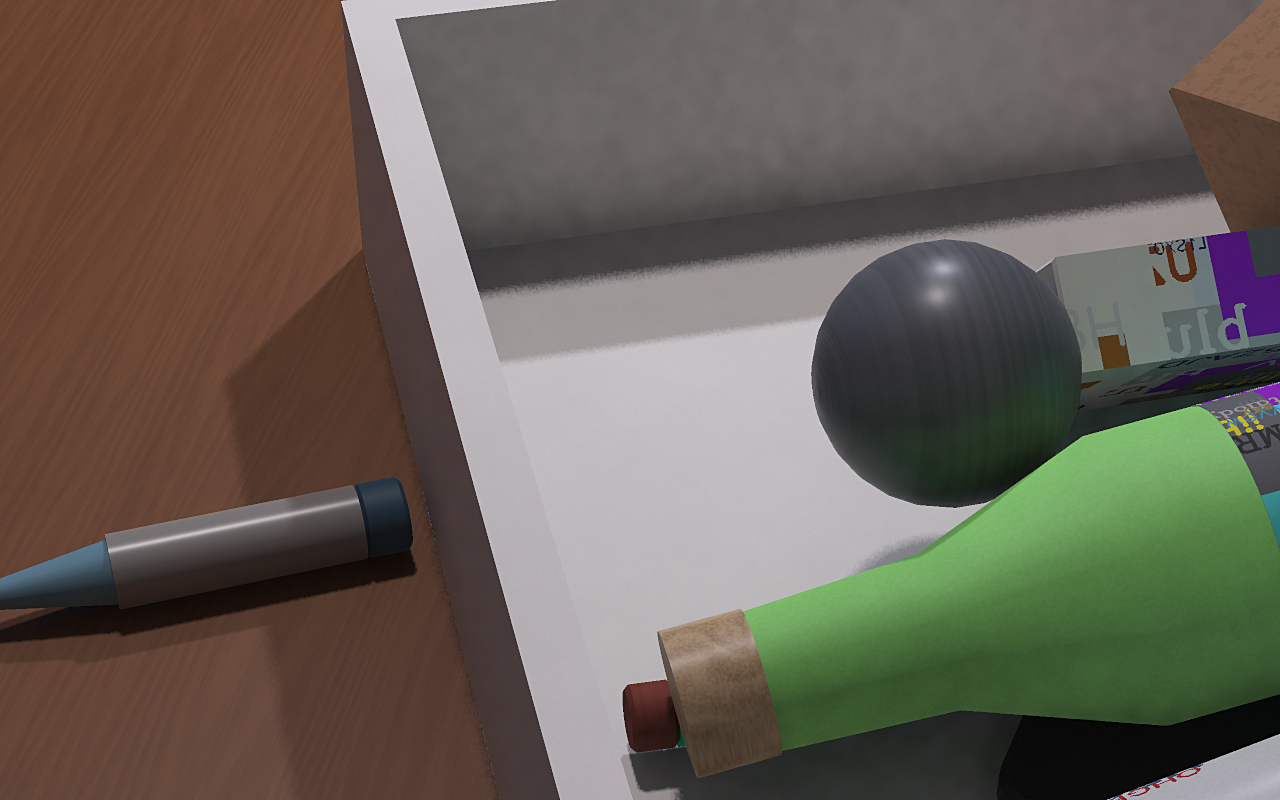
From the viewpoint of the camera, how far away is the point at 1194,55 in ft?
2.231

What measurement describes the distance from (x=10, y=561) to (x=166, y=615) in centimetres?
4.2

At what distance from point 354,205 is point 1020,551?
26.6cm

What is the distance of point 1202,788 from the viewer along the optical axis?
43.4cm

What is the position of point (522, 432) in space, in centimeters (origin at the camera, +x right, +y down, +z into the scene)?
(-2.8, 0.8, 60.6)

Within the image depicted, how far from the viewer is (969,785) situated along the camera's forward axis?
1.696 ft

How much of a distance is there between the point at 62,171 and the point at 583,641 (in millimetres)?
314

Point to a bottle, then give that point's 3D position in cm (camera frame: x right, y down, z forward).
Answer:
(1026, 603), at (7.4, 3.9, 48.1)

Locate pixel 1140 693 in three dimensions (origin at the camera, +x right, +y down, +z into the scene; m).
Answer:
(0.096, 0.056, 0.484)

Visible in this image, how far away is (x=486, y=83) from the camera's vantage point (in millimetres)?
635

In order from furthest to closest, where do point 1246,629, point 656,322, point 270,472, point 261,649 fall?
point 656,322, point 270,472, point 261,649, point 1246,629

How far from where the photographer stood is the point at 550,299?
0.648 meters

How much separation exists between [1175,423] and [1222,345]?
0.055m

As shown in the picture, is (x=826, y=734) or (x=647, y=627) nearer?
(x=826, y=734)

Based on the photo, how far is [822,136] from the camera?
66.9cm

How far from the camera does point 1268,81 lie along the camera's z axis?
0.581 meters

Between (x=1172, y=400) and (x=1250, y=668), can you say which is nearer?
(x=1250, y=668)

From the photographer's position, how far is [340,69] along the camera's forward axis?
2.438 ft
